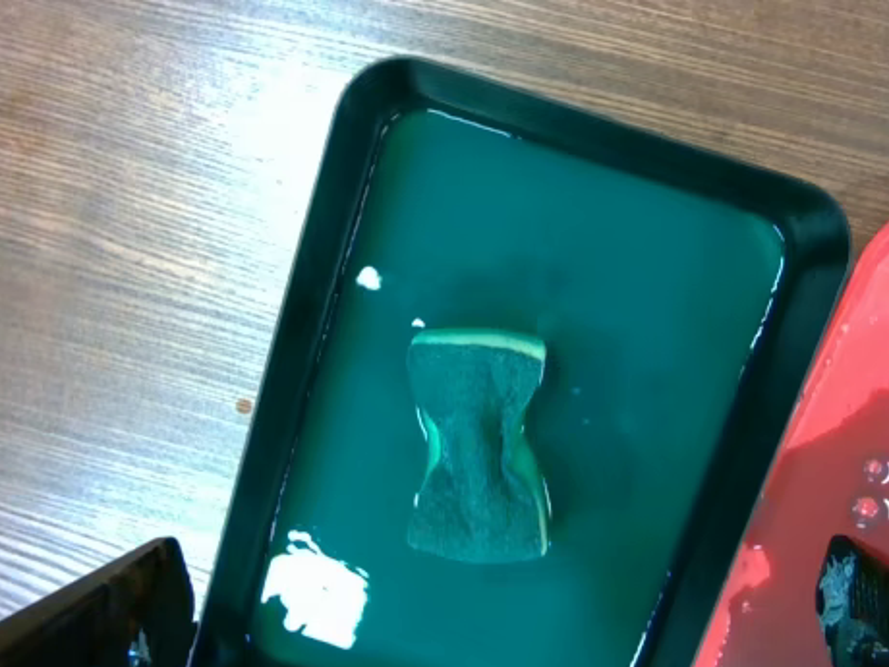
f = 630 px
<question>Estimate how much forward motion is left before the fingertips draw even with the green sponge located at <478, 522>. Answer in m. Leave out the unit.</question>
<answer>0.118</answer>
<question>How far laterally do the gripper fingers have to travel to be aligned with the green sponge located at <478, 522>? Answer in m. Leave out the unit. Count right as positive.</question>
<answer>-0.011</answer>
